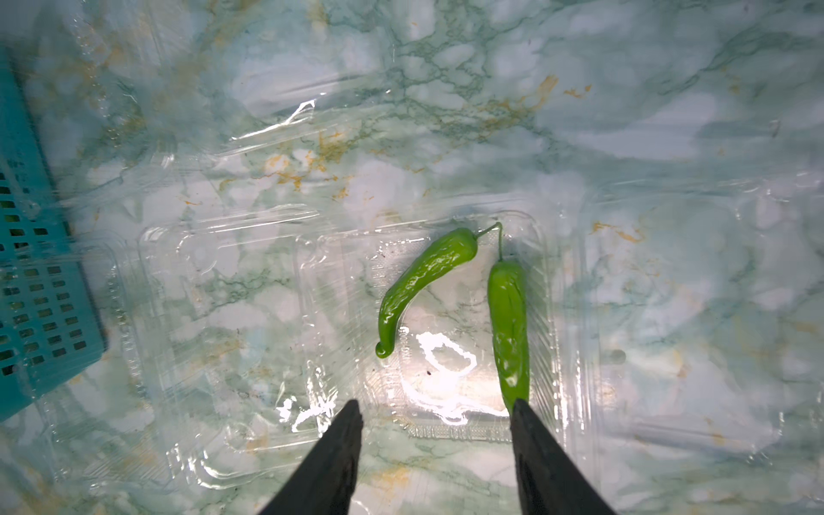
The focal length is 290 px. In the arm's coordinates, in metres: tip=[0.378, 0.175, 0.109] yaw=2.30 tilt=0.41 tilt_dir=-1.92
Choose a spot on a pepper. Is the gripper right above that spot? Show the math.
Pepper: pixel (504, 288)
Spot straight below the gripper: (456, 320)
Offset right in the image ≈ 0.028 m
Offset up in the image ≈ 0.026 m
Image right, in the arm's axes = (cos(yaw), sin(yaw)) = (cos(2.30), sin(2.30)) = (-0.666, 0.746)
Image up, in the arm's axes = (-sin(yaw), cos(yaw)) = (-0.746, -0.666)
Move = offset right × image right + offset up × image up = 0.028 × (-0.666, 0.746) + 0.026 × (-0.746, -0.666) = (-0.038, 0.004) m
Goal = tip + move = (0.378, 0.175) + (-0.038, 0.004) = (0.340, 0.179) m
Length of the move = √((-0.038)² + 0.004²) = 0.038 m
Lined up (within 0.02 m)? 0.038 ≥ 0.02, so no
